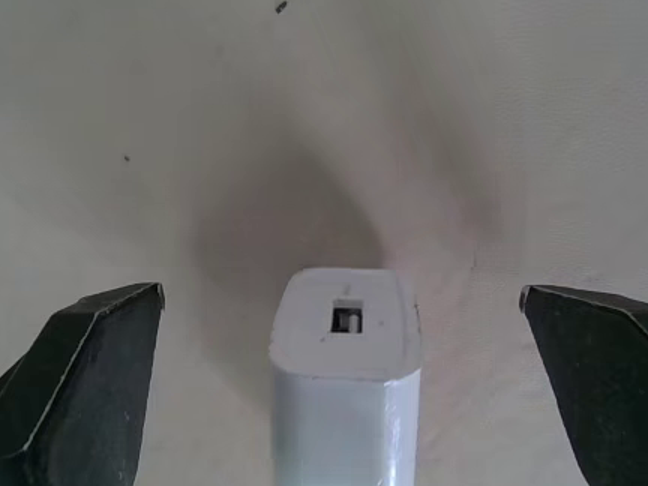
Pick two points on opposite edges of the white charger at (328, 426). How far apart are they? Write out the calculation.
True size ≈ 2.1 cm
Edge pixels: (273, 426), (417, 426)
Apparent size = 417 − 273 = 144 px
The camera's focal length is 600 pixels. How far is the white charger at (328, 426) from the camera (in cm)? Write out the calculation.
Distance = focal length × true size / apparent size = 600 × 2.1 / 144 = 8.8 cm
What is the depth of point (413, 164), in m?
0.107
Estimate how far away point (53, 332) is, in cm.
7.3
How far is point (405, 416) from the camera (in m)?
0.085
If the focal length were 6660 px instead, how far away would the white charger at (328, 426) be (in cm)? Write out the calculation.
Distance = focal length × true size / apparent size = 6660 × 2.1 / 144 = 97.1 cm
